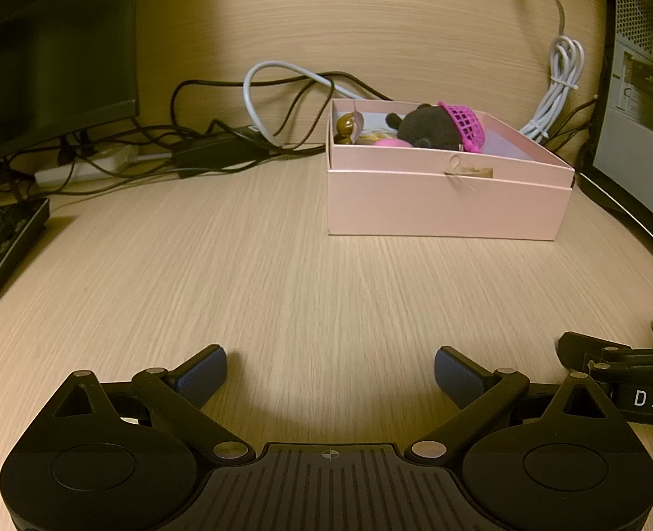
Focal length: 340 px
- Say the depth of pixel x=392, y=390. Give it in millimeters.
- Approx. 153 millimeters
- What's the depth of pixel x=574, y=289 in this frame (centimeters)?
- Approx. 20.6 centimeters
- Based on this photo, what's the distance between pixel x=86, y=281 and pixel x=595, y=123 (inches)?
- Approx. 23.7 inches
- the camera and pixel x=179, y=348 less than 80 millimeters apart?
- No
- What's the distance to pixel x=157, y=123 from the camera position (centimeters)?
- Approx. 41.6 centimeters
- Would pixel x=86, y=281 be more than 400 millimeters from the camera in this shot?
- No
